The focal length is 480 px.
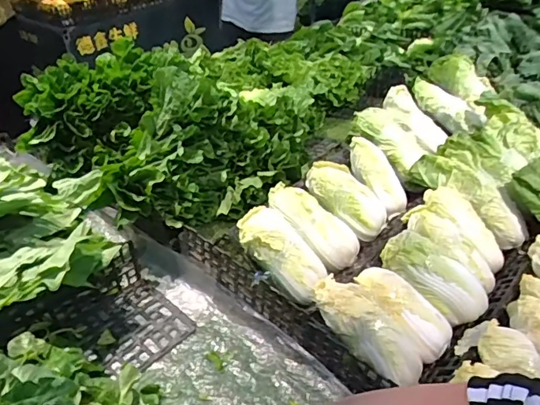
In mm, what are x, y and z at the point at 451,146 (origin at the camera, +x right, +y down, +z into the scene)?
(390, -120, 1030)

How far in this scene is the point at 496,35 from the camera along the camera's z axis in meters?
1.510

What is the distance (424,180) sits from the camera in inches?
42.22

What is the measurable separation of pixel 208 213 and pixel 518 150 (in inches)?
28.59

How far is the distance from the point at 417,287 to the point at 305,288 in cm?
18.7

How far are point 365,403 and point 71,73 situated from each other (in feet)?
3.583

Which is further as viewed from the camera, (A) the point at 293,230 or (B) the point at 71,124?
(B) the point at 71,124

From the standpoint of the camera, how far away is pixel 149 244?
1.015m

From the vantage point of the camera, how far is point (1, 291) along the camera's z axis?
0.814 metres

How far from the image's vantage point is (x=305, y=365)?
807 mm

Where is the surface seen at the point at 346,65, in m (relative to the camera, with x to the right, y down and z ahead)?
(0.236, -0.425, 1.478)

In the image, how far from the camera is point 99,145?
1.137 m

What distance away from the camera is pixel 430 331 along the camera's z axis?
76.3 centimetres

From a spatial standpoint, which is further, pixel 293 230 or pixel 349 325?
pixel 293 230

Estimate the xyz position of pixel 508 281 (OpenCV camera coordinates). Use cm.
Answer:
(44.1, 14.7, 88.7)

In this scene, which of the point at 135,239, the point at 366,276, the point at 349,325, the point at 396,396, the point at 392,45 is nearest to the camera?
the point at 396,396

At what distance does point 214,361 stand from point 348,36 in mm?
1696

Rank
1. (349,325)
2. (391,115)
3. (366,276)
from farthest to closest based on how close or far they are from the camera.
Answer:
(391,115) > (366,276) > (349,325)

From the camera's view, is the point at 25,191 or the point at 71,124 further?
the point at 71,124

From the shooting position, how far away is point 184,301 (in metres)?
0.955

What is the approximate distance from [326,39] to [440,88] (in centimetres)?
82.2

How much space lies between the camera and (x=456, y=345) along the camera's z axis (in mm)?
766

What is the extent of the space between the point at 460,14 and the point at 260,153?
136.4cm
